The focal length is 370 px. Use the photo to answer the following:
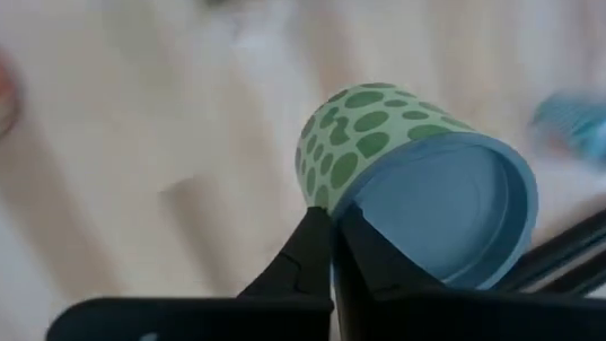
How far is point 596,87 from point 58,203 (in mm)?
486

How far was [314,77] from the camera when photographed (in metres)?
0.27

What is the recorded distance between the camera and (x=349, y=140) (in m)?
0.11

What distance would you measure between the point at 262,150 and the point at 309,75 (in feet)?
0.21

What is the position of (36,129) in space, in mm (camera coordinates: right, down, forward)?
(-160, -25, 213)

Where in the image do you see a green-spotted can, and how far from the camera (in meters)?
[375, 137], 0.107 meters

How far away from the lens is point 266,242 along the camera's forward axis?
0.29m

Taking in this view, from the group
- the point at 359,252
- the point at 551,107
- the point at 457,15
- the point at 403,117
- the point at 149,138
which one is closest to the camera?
the point at 359,252

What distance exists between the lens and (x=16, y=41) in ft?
0.65

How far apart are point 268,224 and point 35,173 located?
0.517 feet

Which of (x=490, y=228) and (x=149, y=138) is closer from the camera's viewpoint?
(x=490, y=228)

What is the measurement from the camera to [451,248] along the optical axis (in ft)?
0.42

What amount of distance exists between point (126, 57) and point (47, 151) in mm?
76

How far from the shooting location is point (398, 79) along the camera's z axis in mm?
293

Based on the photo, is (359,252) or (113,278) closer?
(359,252)

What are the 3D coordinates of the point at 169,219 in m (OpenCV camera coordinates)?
(-0.094, 0.035, 0.256)

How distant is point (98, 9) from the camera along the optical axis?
0.21 meters

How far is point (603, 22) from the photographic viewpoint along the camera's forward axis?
0.36 metres
